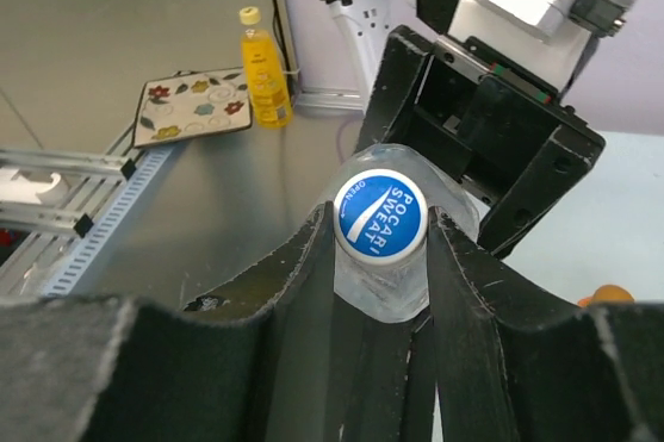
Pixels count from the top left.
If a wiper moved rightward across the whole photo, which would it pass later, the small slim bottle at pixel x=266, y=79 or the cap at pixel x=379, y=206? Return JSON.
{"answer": "the cap"}
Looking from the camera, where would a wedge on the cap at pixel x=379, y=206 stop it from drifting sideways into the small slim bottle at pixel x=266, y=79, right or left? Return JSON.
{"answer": "left"}
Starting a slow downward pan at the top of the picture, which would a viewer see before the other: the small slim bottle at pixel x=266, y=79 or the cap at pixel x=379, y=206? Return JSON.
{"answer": "the small slim bottle"}
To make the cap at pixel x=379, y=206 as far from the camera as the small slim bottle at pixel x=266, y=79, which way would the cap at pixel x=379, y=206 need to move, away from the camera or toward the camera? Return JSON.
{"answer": "away from the camera"}
